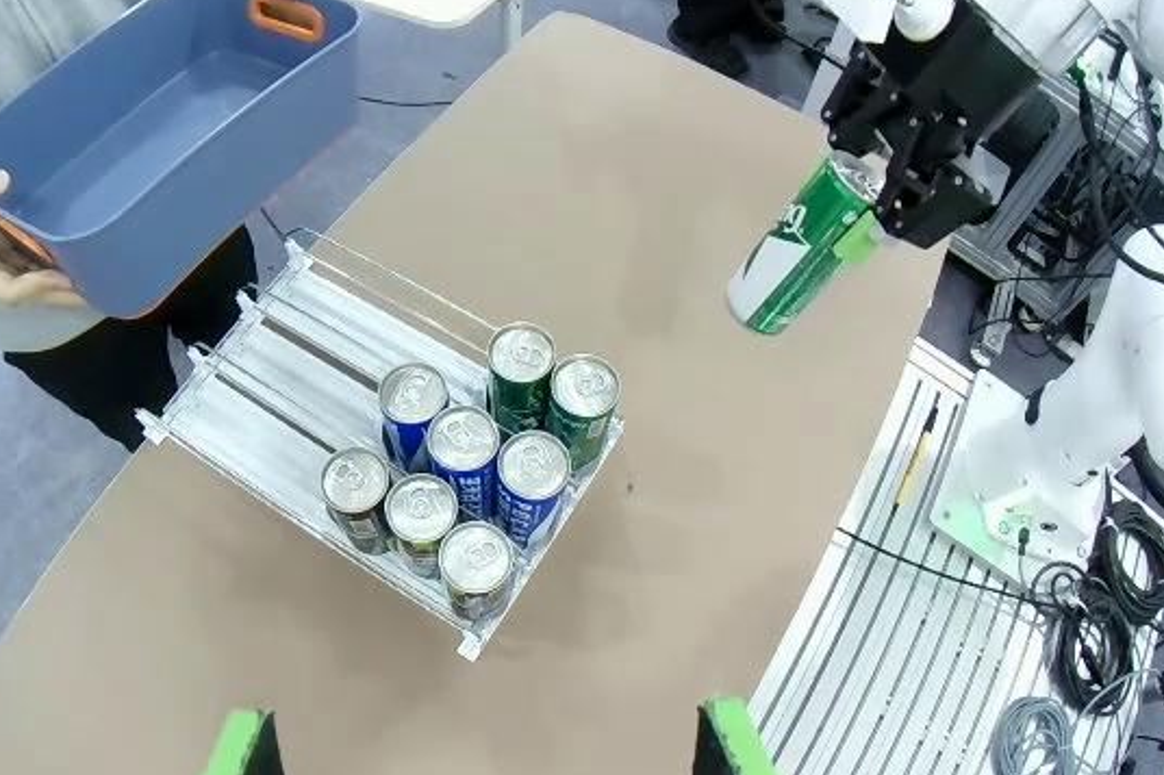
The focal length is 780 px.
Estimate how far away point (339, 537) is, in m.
0.67
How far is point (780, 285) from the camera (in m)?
0.47
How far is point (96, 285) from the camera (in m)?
0.45
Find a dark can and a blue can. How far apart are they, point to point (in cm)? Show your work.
Dark can: pixel (352, 476), depth ≈ 56.1 cm
Blue can: pixel (533, 465), depth ≈ 54.5 cm
Offset in the image plane ≈ 13.0 cm
Depth offset = 56.1 - 54.5 = 1.6 cm
Total distance = sqrt(offset in the image plane^2 + depth offset^2) = sqrt(13.0^2 + 1.6^2) = 13.1 cm
